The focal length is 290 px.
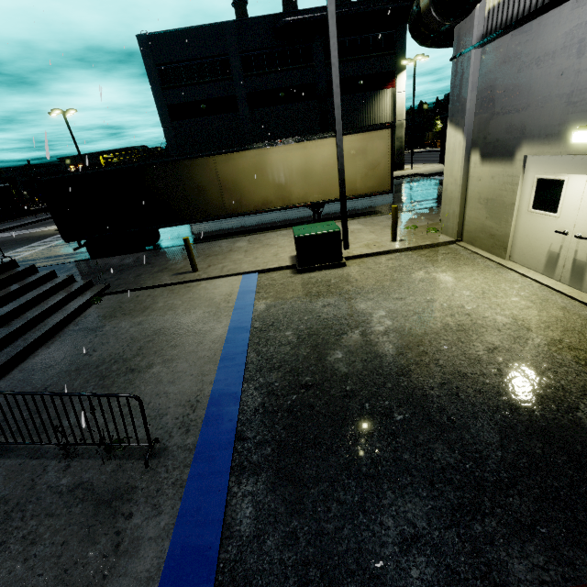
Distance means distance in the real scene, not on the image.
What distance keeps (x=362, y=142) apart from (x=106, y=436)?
13.2 metres

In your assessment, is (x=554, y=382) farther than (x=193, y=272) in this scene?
No

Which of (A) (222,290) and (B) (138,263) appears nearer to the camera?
(A) (222,290)

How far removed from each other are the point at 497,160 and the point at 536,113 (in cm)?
133

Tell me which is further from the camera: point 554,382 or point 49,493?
point 554,382

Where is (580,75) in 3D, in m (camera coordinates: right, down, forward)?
(5.05, -3.84, 5.17)

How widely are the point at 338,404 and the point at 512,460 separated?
1.99 meters

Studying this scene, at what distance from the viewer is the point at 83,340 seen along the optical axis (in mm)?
6863

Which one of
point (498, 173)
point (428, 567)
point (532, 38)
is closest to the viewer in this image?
point (428, 567)

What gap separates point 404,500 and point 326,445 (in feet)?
3.24

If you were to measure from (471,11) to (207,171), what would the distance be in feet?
32.4

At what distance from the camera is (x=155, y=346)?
620 centimetres

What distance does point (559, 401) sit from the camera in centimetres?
372

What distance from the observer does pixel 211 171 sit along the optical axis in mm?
12688

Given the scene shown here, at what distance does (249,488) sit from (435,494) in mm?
1951

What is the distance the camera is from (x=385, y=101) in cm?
3022

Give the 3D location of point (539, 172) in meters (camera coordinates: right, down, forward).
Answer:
(5.32, -2.61, 6.34)

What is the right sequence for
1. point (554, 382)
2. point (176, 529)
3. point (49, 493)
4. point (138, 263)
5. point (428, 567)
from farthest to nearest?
point (138, 263), point (554, 382), point (49, 493), point (176, 529), point (428, 567)

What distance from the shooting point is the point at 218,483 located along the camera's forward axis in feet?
10.9

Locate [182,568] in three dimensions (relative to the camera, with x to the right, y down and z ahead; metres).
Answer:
(-1.01, 2.48, 2.65)

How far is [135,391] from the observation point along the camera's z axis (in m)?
4.97

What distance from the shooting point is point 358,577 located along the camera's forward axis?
247 centimetres

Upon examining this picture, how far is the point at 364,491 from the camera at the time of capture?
3.07m
